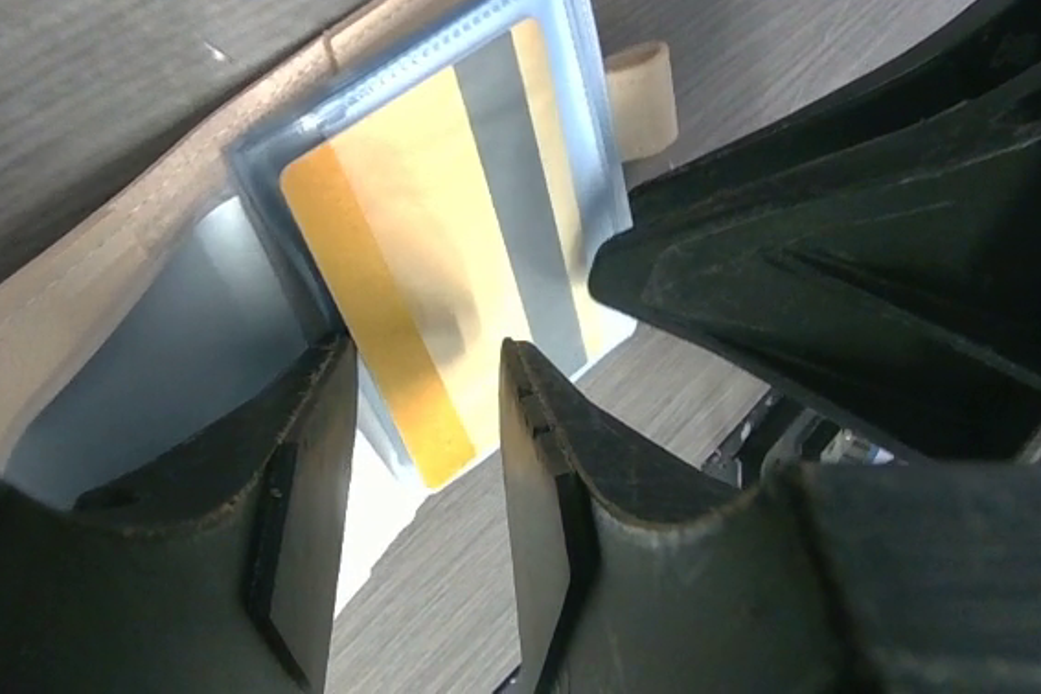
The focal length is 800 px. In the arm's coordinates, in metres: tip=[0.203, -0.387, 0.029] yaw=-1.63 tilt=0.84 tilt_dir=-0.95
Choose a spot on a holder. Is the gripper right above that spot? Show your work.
Holder: at (118, 308)
Spot straight below the gripper: (406, 344)
Offset right in the picture ≈ -0.049 m
Offset up in the picture ≈ 0.021 m
Picture right, in the arm's axes = (cos(yaw), sin(yaw)) = (cos(-1.63), sin(-1.63)) = (-0.059, -0.998)
Picture up, in the arm's axes = (-sin(yaw), cos(yaw)) = (0.998, -0.059)
Move = offset right × picture right + offset up × picture up = -0.049 × (-0.059, -0.998) + 0.021 × (0.998, -0.059) = (0.024, 0.048) m
Goal = tip + move = (0.203, -0.387) + (0.024, 0.048) = (0.227, -0.339) m
Length of the move = √(0.024² + 0.048²) = 0.054 m
Lined up (within 0.02 m)? 0.054 ≥ 0.02, so no
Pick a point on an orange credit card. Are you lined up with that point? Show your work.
Orange credit card: at (427, 260)
Spot straight below the gripper: (406, 344)
Offset right in the picture ≈ 0.005 m
Offset up in the picture ≈ 0.017 m
Picture right, in the arm's axes = (cos(yaw), sin(yaw)) = (cos(-1.63), sin(-1.63)) = (-0.059, -0.998)
Picture up, in the arm's axes = (-sin(yaw), cos(yaw)) = (0.998, -0.059)
Move = offset right × picture right + offset up × picture up = 0.005 × (-0.059, -0.998) + 0.017 × (0.998, -0.059) = (0.017, -0.006) m
Goal = tip + move = (0.203, -0.387) + (0.017, -0.006) = (0.220, -0.393) m
Length of the move = √(0.017² + (-0.006)²) = 0.018 m
Lined up (within 0.02 m)? 0.018 < 0.02, so yes
